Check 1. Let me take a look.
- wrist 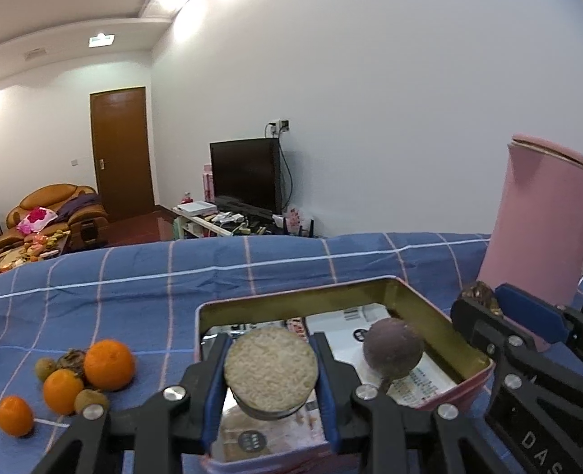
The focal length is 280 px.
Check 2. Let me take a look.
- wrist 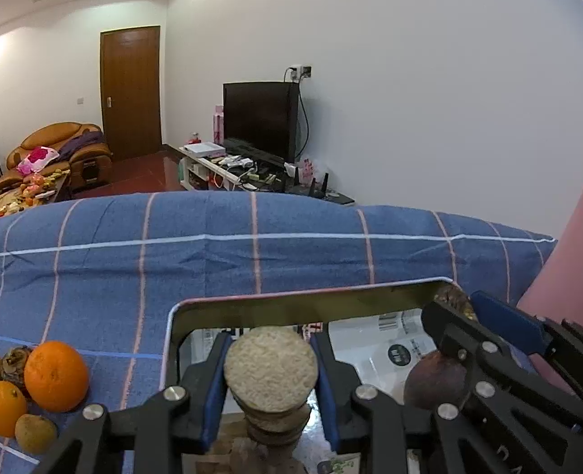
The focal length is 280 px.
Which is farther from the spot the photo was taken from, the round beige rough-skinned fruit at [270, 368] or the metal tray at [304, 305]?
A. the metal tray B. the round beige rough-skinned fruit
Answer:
A.
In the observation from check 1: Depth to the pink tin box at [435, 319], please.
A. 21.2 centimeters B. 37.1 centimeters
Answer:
A.
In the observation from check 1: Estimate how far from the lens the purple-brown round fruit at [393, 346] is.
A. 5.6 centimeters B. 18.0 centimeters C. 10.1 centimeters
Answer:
B.
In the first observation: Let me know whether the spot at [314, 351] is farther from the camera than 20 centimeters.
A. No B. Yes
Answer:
A.
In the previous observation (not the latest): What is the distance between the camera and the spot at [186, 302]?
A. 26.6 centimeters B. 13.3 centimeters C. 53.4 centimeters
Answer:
A.
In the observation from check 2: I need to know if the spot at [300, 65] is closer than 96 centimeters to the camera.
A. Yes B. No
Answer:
B.
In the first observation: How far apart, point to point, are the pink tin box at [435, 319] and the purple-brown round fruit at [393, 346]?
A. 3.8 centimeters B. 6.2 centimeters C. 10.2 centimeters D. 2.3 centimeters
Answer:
B.
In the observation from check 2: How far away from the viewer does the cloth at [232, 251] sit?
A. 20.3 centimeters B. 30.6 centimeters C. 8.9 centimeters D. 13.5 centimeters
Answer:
A.
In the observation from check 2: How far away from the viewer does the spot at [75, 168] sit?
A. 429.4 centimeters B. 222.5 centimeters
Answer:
B.
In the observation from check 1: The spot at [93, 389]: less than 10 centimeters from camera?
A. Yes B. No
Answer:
B.
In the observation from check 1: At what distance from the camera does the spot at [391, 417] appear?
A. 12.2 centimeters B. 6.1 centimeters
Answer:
B.
